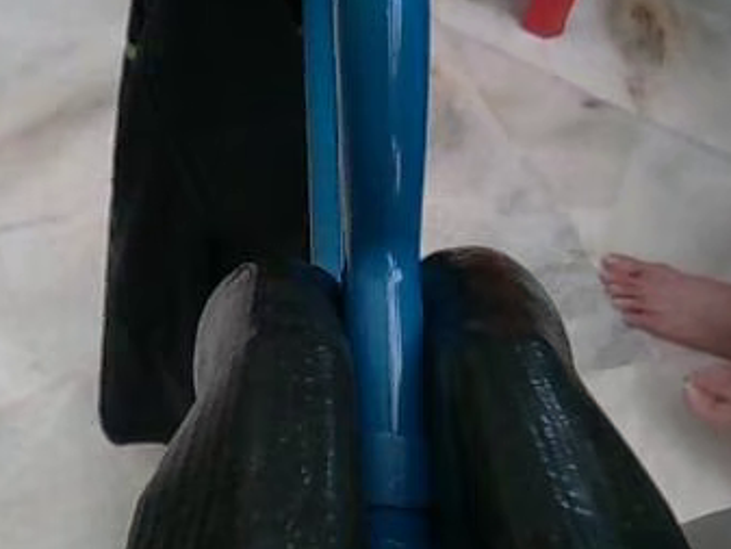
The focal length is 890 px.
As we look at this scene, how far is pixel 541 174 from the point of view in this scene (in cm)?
113.5

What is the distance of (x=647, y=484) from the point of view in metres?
0.07

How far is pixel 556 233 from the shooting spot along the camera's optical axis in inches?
43.13

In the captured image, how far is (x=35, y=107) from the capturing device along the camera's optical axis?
0.97 m

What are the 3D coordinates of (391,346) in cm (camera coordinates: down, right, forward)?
(0.7, 0.2, 8.0)

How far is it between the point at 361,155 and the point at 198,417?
0.03 m

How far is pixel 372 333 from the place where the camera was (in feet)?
0.27

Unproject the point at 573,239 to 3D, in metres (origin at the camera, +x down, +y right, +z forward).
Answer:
(-0.043, 0.257, 1.096)

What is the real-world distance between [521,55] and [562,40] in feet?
0.26

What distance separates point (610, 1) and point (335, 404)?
1392 millimetres

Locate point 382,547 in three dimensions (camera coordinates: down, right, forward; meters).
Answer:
(0.022, 0.001, 0.071)

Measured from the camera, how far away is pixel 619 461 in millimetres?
66

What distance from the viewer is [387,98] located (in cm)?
8.3

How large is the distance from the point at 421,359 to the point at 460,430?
13mm

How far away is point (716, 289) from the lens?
1.06 metres

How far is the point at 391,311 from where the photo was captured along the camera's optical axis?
8.2cm
